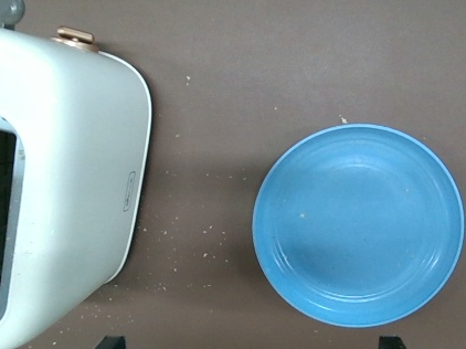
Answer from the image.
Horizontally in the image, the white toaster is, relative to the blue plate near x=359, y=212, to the left.
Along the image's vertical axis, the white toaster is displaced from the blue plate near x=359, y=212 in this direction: up.
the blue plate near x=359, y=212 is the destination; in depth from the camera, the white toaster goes farther
